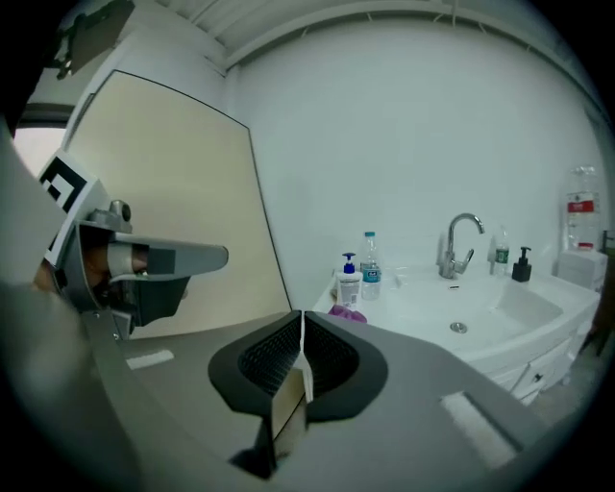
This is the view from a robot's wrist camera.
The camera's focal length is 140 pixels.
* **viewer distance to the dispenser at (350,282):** 384 millimeters.
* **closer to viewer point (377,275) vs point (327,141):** Point (377,275).
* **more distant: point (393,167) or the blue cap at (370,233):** Point (393,167).
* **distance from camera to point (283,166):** 770 millimeters.
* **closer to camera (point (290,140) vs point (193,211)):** Point (193,211).
